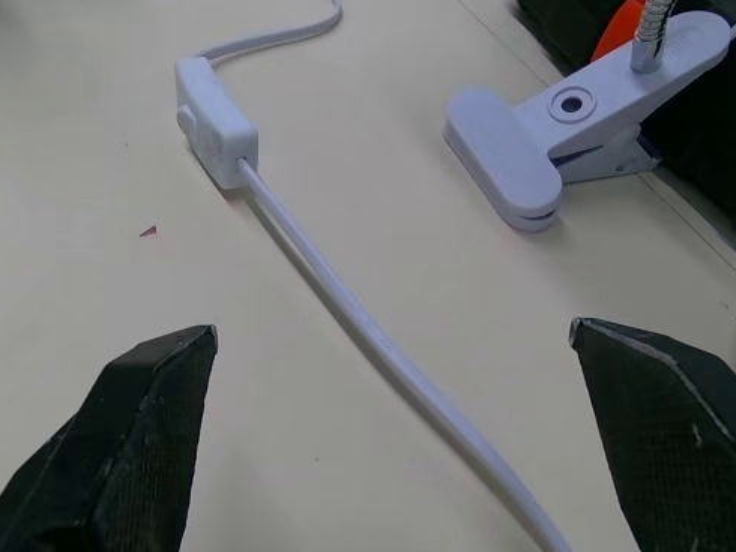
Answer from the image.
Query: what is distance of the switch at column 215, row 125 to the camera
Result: 21 cm
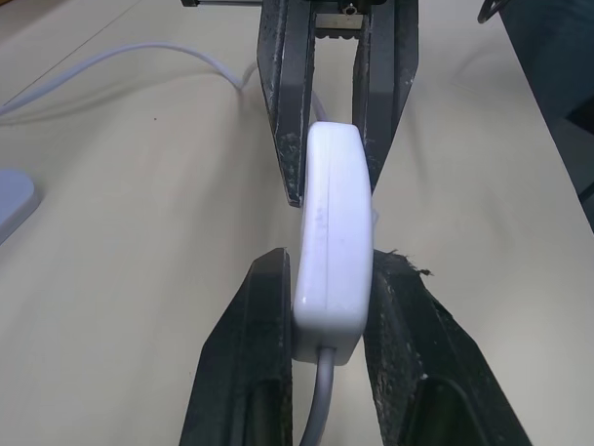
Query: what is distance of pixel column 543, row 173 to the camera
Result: 23 cm
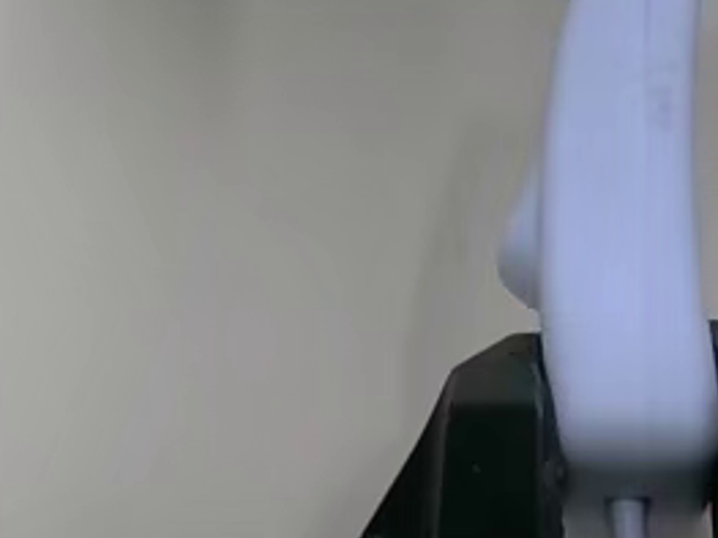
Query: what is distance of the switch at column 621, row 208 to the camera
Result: 9 cm
